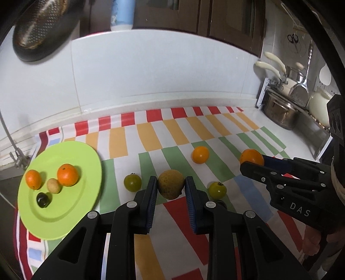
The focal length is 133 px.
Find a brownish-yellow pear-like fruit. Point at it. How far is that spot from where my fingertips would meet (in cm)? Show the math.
Where the fingertips would meet: at (170, 180), depth ≈ 13.1 cm
Brownish-yellow pear-like fruit: at (171, 186), depth ≈ 10.8 cm
Forward = object depth − fingertip depth = 10.8 − 13.1 = -2.3 cm
Right of the fingertips ≈ 0.1 cm
Down from the fingertips ≈ -0.1 cm
Straight-line distance = √(forward² + right² + down²) = √((-2.3)² + 0.1² + (-0.1)²) = 2.3 cm
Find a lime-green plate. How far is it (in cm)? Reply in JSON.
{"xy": [71, 217], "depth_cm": 13.0}
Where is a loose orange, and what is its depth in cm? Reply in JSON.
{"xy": [201, 154], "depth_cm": 23.7}
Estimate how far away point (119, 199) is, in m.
0.182
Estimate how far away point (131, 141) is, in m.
0.285
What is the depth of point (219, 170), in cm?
24.2
